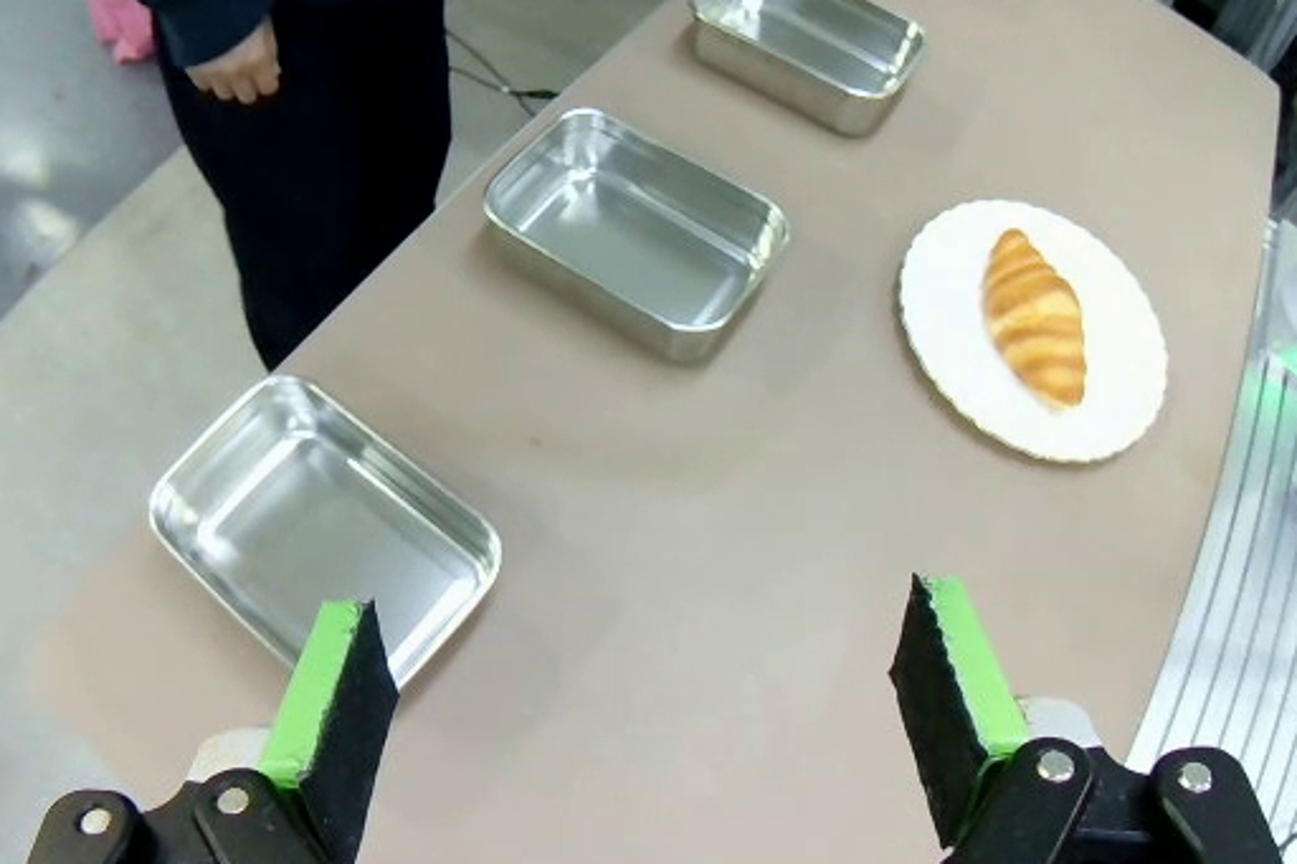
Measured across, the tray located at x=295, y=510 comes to 13 cm.
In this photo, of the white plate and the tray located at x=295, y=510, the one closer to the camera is the tray.
